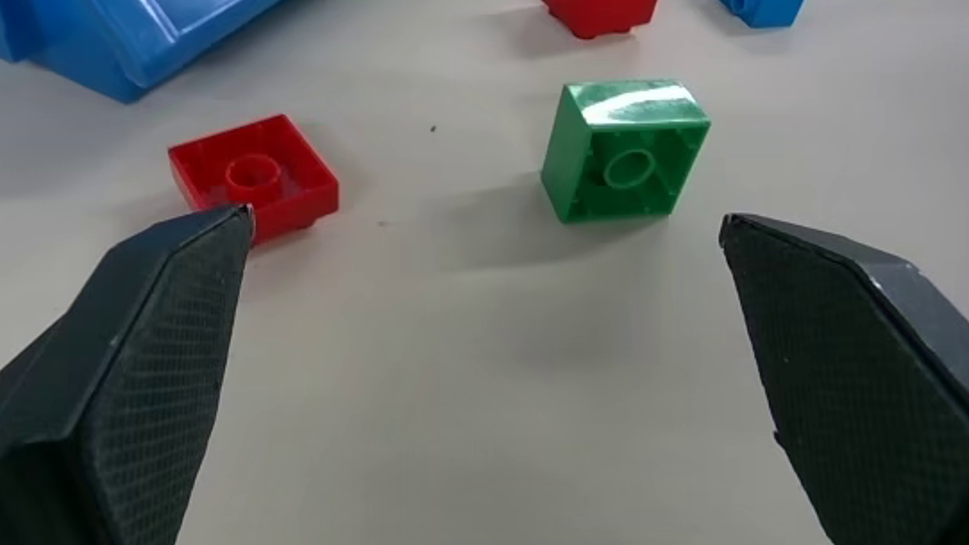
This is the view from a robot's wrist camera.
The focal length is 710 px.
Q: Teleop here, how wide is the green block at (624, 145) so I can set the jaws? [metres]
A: To fit around the green block at (624, 145), the fingers should spread 0.037 m.
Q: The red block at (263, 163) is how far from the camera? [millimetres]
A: The red block at (263, 163) is at a depth of 173 mm.
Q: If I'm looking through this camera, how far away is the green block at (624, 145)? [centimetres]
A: The range from the camera to the green block at (624, 145) is 17.0 cm.
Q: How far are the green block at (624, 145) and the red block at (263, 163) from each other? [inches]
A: The vector from the green block at (624, 145) to the red block at (263, 163) has a length of 3.5 in.
